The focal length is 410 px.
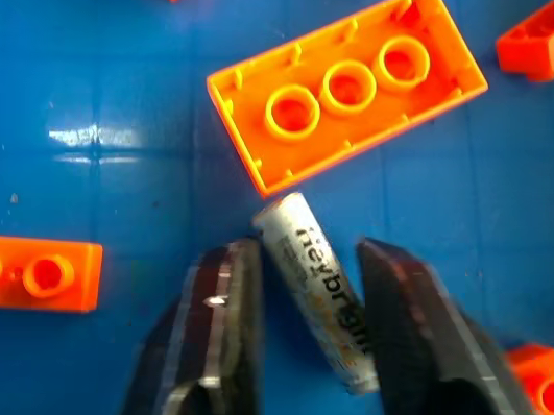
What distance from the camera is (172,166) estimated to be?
10.6 centimetres

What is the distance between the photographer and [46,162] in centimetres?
10.3

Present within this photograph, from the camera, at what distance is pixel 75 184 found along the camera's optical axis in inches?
4.06

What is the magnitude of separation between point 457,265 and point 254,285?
0.059 metres

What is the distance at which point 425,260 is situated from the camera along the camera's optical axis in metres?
0.112

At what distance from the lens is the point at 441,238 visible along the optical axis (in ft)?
0.370

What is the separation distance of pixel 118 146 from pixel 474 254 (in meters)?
0.100

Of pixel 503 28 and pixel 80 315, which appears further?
pixel 503 28

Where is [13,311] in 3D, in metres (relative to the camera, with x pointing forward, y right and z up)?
(0.096, -0.064, -0.025)

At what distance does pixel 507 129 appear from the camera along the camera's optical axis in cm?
11.9

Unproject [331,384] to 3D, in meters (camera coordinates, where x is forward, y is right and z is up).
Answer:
(0.103, 0.014, -0.045)

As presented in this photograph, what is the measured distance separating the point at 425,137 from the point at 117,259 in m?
0.088

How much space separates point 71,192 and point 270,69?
0.196 feet

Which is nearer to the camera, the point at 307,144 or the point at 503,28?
the point at 307,144

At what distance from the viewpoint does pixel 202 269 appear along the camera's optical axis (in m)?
0.078

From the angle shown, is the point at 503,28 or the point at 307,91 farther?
the point at 503,28

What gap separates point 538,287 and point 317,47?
0.089 metres

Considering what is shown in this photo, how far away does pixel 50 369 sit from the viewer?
9.5cm

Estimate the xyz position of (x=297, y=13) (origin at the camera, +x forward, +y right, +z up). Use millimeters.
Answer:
(115, 6, 55)

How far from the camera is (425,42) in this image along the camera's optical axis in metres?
0.109
